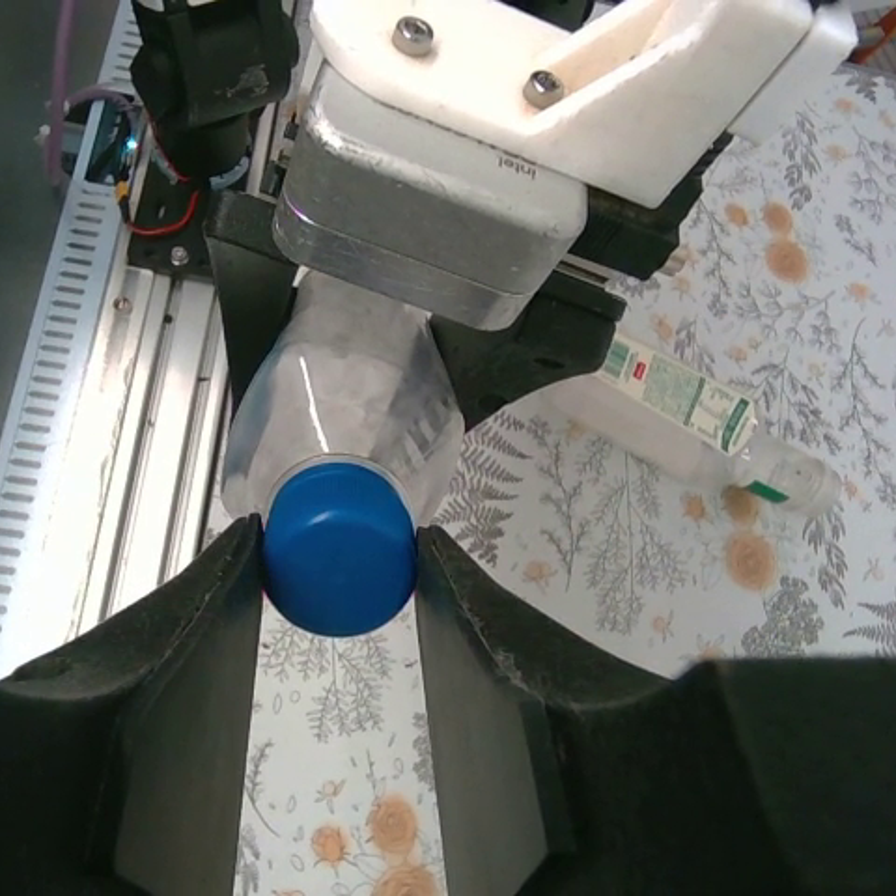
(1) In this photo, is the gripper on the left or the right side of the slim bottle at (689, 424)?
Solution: left
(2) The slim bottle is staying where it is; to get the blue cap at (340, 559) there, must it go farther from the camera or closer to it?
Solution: farther
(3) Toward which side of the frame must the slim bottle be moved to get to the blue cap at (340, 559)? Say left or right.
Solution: left
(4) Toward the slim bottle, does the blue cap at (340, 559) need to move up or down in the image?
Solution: up
